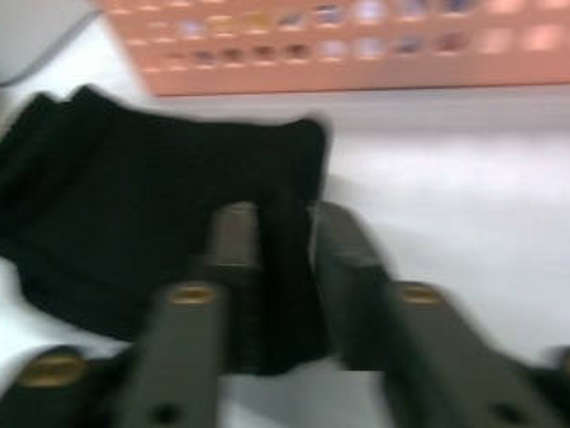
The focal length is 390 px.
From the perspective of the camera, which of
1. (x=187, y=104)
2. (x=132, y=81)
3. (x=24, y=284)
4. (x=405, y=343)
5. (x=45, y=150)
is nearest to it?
(x=405, y=343)

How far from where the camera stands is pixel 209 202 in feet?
0.426

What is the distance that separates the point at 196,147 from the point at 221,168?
1.7 centimetres

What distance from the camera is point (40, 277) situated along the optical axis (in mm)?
121

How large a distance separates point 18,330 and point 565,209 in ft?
0.627

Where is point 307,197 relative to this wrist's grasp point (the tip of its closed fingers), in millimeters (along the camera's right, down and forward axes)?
(8, -12, 11)

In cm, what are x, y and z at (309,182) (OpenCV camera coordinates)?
(0.7, -1.0, 12.7)

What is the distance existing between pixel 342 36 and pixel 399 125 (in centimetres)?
4.3

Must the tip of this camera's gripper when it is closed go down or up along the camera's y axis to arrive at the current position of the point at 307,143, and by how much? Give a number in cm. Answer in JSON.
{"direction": "up", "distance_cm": 3.1}

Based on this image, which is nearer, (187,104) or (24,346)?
(24,346)

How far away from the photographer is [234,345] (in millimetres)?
73

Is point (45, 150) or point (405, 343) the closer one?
point (405, 343)

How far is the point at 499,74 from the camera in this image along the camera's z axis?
16.0cm

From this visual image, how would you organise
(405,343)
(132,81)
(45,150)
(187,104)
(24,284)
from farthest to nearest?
(132,81) > (187,104) > (45,150) > (24,284) > (405,343)

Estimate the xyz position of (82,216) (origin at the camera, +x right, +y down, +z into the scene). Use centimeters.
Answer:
(-7.4, 0.1, 13.5)

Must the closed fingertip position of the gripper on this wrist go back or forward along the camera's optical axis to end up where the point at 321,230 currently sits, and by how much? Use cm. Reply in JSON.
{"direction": "back", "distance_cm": 1.9}

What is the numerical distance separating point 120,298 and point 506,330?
0.359 feet

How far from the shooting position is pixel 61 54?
0.261 metres

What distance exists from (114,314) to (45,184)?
0.228ft

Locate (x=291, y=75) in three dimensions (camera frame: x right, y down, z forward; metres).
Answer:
(0.002, -0.063, 0.177)

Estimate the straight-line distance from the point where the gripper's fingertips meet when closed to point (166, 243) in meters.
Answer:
0.039

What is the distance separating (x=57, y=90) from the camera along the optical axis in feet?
0.761

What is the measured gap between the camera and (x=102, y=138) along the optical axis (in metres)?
0.157

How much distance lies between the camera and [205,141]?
14.8cm

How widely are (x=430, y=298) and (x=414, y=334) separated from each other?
1.1cm

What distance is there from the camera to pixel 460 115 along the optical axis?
161 millimetres

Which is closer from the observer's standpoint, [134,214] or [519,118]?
[134,214]
